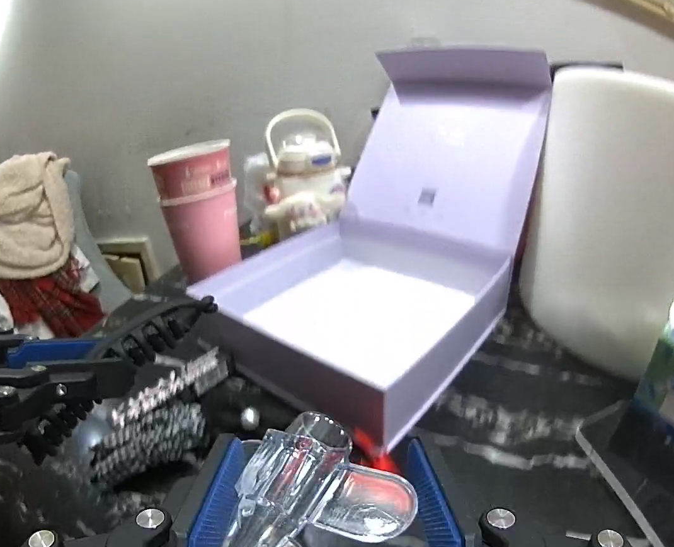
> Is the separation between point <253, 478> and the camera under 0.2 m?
yes
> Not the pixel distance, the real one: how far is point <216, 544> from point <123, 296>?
I'd say 1.068 m.
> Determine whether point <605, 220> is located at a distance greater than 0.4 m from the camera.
no
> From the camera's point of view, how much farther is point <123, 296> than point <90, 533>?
Around 0.805 m, I think.
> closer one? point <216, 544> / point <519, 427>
Pretty sure it's point <216, 544>.
